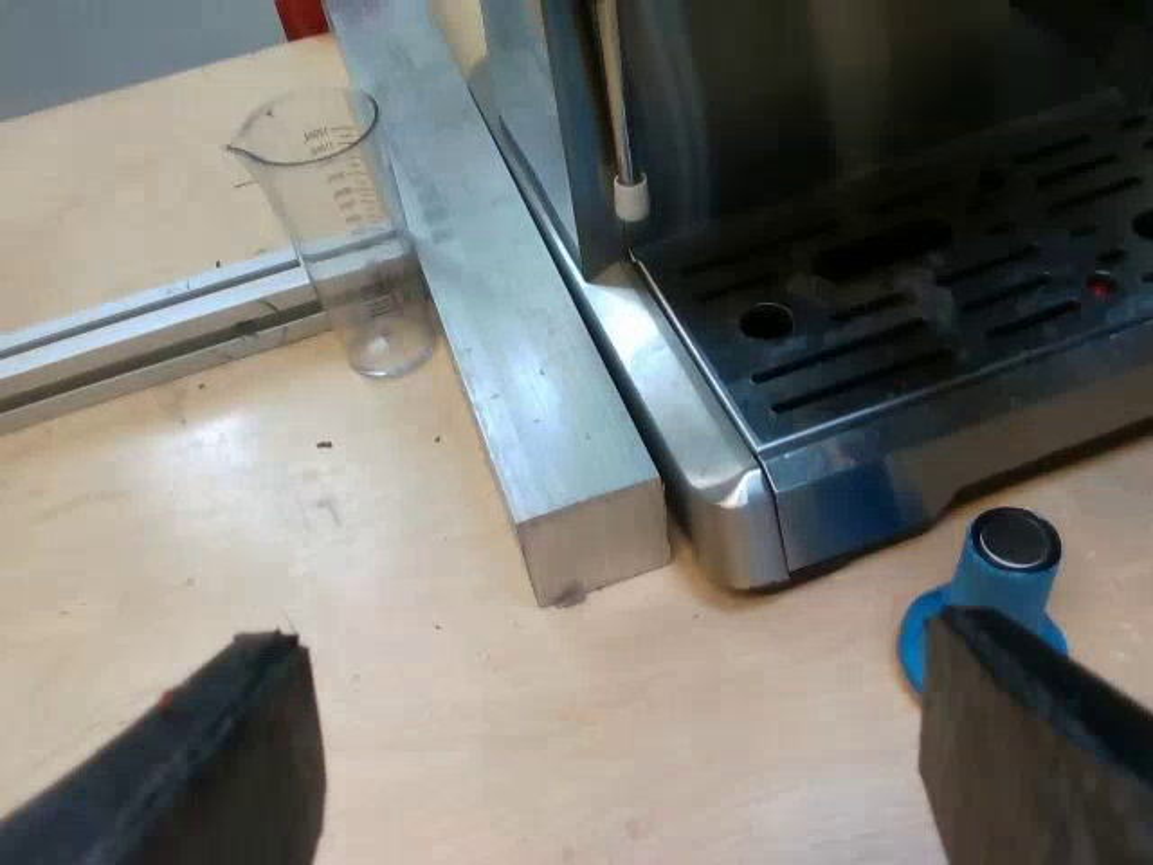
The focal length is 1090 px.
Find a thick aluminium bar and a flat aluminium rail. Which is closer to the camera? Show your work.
Thick aluminium bar: at (514, 388), depth: about 38.9 cm
Flat aluminium rail: at (145, 334), depth: about 47.2 cm
Depths: 38.9 < 47.2
Closer: thick aluminium bar
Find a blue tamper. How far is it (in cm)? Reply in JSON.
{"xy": [995, 577], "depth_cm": 30.0}
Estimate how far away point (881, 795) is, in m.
0.330
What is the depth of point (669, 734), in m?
0.352
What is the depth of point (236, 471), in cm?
45.1
